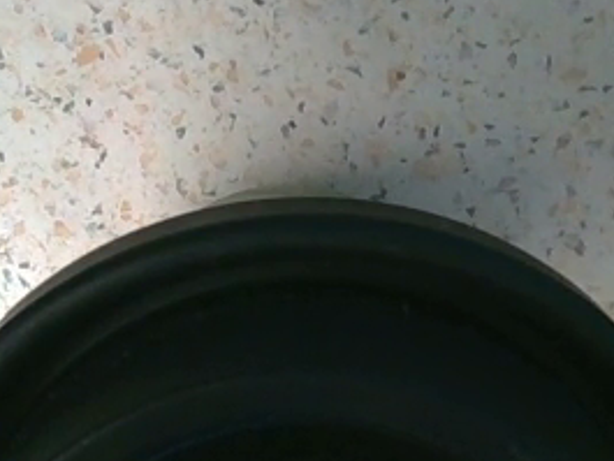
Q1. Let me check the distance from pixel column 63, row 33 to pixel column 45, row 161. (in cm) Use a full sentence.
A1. The actual distance between pixel column 63, row 33 and pixel column 45, row 161 is close to 2.7 cm.

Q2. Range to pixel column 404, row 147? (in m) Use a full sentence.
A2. In camera coordinates, pixel column 404, row 147 has a depth of 0.197 m.

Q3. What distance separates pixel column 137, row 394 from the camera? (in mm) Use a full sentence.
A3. Seen from the camera, pixel column 137, row 394 lies at a depth of 80 mm.

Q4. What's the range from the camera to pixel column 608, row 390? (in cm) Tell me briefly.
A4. The depth of pixel column 608, row 390 is 9.2 cm.

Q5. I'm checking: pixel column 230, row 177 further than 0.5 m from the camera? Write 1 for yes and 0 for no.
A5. 0

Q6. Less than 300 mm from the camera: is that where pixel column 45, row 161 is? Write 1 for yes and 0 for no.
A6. 1

